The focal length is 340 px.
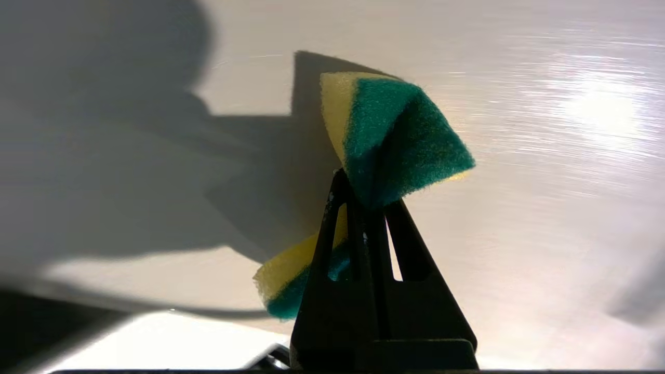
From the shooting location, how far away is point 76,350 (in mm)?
202

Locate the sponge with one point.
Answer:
(387, 141)
